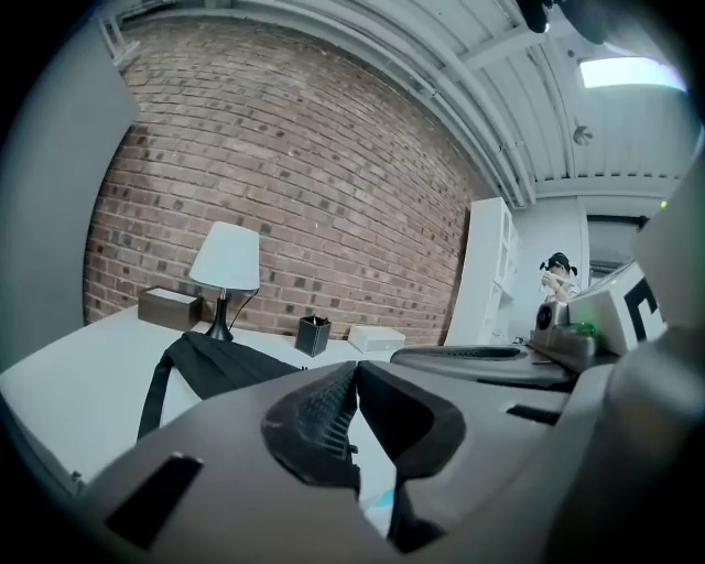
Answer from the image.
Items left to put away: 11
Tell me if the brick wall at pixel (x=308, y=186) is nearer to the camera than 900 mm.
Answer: Yep
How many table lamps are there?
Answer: There is one table lamp.
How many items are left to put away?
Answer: 11 items
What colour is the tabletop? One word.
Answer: White
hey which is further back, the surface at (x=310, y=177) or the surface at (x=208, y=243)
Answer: The surface at (x=310, y=177)
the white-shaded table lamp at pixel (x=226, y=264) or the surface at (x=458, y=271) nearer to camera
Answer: The white-shaded table lamp at pixel (x=226, y=264)
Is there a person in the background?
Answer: Yes, there is.
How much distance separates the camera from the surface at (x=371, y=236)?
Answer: 816 mm
